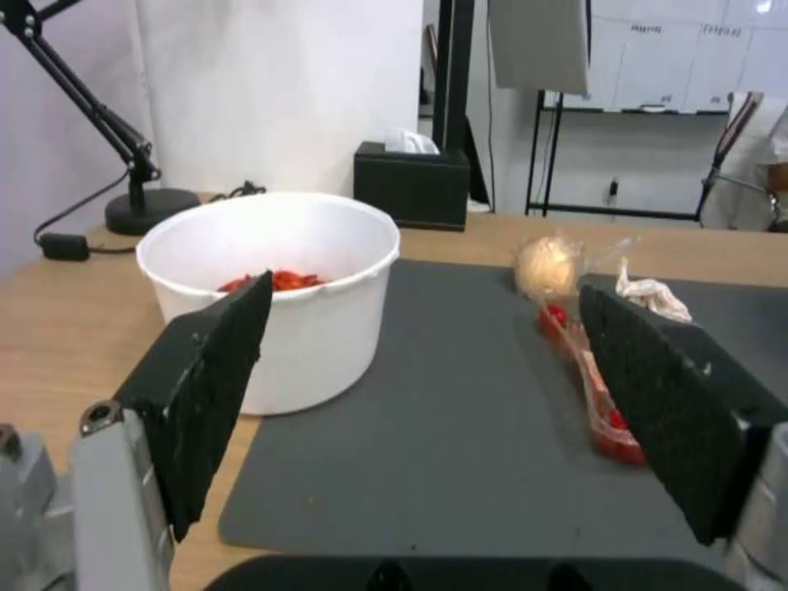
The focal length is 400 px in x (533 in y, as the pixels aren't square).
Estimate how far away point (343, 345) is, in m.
0.327
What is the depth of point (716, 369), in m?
0.080
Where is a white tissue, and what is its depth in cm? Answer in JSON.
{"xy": [400, 140], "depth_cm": 73.0}
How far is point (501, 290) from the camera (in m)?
0.531
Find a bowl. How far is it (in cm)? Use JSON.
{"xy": [318, 345], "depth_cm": 31.1}
